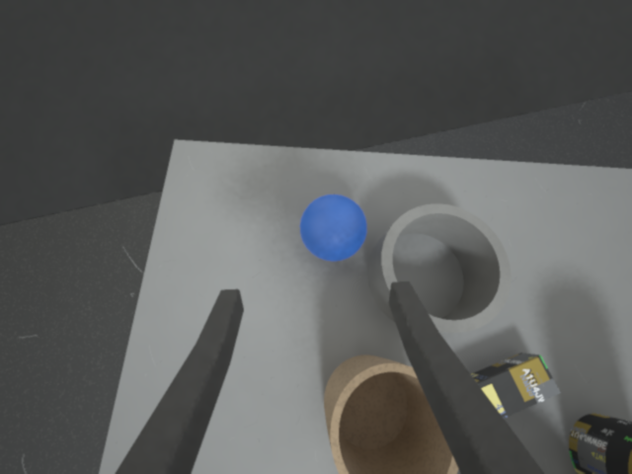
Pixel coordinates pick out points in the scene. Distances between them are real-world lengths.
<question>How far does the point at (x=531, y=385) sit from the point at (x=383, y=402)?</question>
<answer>105 millimetres.</answer>
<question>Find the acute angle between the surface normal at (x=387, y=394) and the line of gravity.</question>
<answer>0°.</answer>
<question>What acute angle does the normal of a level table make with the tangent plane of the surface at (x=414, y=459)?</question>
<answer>1°.</answer>
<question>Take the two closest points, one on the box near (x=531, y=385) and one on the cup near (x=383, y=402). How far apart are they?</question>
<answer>39 millimetres.</answer>
